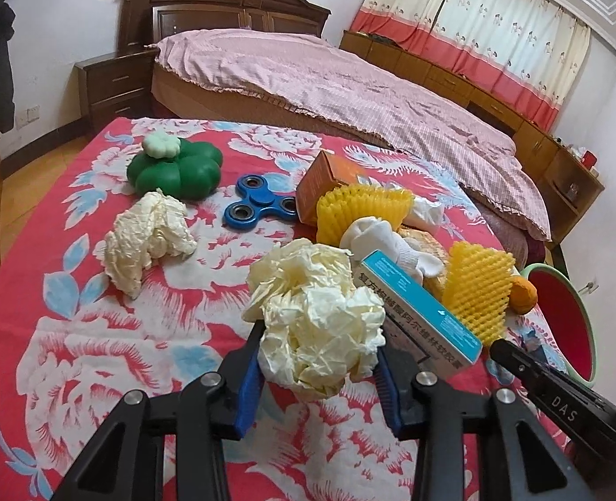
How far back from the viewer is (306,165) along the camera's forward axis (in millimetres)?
308

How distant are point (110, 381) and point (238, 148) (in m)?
0.275

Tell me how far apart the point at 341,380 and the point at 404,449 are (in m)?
0.092

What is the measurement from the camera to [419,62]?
2284mm

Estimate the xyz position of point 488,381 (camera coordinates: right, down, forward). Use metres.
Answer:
(0.143, 0.104, 0.164)

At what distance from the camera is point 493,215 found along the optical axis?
2.006ft

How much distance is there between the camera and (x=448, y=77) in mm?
2188

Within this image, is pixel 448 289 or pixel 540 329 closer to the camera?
pixel 448 289

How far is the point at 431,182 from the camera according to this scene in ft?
1.231

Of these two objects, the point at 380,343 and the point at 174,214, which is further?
the point at 174,214

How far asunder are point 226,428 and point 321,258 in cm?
7.4

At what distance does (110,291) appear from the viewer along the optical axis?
0.487 feet

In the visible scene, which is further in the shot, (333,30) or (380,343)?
(333,30)

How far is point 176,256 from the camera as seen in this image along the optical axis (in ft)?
0.593

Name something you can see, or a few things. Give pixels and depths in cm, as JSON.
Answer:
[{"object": "flowered red cloth", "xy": [104, 364], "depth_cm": 11.7}, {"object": "crumpled cream paper ball", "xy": [317, 310], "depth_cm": 9.1}, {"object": "teal medicine box", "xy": [419, 315], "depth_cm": 13.4}, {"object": "bed", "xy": [326, 84], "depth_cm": 87.4}, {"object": "blue fidget spinner", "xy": [259, 202], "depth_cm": 22.7}, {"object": "orange box", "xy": [326, 177], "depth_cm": 19.3}]

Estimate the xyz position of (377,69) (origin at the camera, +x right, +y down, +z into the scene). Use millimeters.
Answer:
(538, -1474, 1802)

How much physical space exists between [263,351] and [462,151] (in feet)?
2.670

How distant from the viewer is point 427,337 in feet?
0.437
